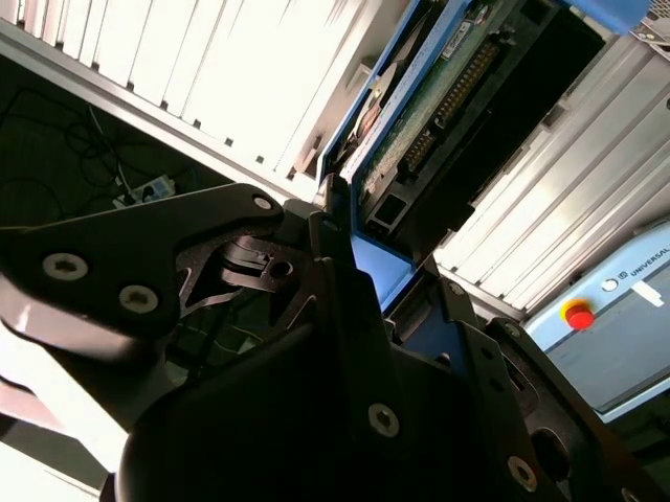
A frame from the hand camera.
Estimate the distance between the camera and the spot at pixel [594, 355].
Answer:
~544 mm
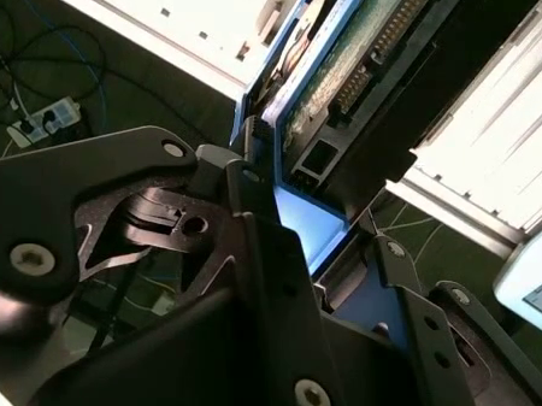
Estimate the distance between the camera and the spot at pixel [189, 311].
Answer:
~79 mm
